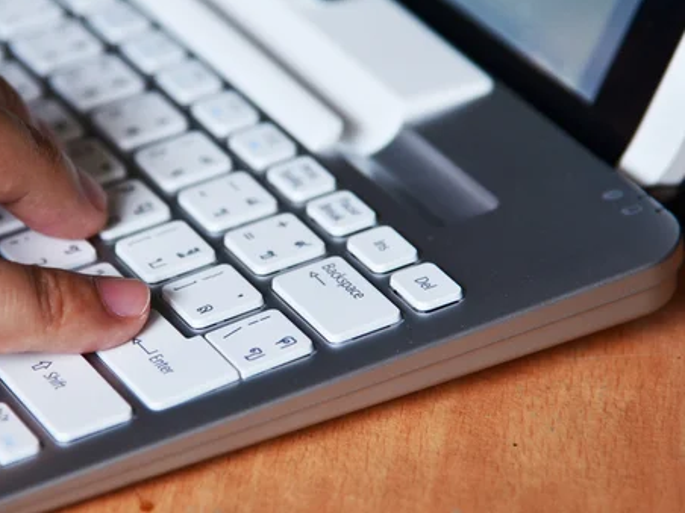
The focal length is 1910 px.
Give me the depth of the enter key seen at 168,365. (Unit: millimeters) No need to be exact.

Roughly 306 millimetres

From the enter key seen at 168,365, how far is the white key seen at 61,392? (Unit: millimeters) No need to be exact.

Roughly 18 millimetres

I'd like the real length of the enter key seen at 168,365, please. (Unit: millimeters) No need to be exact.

Roughly 23 millimetres

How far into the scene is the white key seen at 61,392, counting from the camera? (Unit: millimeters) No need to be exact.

Roughly 301 millimetres

